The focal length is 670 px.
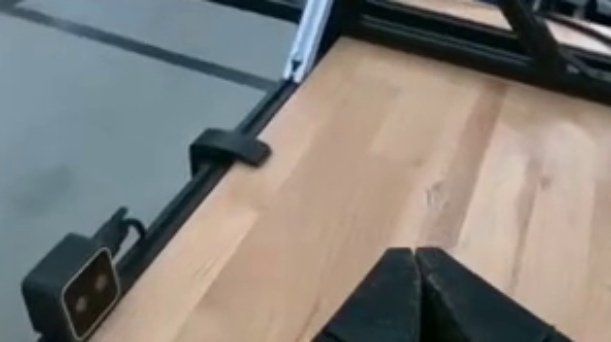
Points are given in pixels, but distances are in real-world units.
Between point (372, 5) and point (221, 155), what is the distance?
29.2 centimetres

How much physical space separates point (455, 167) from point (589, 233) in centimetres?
11.7

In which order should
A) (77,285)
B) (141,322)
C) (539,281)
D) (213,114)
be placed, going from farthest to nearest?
(213,114) > (539,281) > (141,322) > (77,285)

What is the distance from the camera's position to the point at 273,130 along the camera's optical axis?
0.568 metres

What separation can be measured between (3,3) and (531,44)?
2.259m

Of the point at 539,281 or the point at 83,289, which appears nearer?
the point at 83,289

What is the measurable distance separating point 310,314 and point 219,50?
6.352ft

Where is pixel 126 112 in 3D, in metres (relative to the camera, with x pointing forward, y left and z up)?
(1.956, 0.513, 0.171)

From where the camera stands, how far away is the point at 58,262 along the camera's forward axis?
37.4 centimetres

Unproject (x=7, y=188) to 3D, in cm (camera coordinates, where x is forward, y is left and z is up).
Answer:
(167.8, 73.1, -4.2)

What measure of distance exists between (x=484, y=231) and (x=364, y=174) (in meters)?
0.105

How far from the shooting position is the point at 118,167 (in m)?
1.766

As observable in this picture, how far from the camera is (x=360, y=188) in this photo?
0.519m

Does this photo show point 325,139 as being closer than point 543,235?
No

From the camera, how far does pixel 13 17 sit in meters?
2.349

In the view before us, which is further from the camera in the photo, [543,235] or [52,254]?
[543,235]

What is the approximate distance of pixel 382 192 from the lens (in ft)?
1.693

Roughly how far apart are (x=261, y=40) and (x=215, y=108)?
0.461 meters

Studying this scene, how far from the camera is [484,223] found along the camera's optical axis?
1.628 feet

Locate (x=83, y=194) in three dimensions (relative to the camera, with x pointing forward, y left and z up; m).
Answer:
(1.674, 0.544, -0.058)

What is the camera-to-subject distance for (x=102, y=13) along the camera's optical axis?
2413 mm

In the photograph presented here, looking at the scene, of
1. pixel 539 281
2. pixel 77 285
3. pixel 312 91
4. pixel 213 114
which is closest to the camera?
pixel 77 285

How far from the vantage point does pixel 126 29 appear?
2336 millimetres
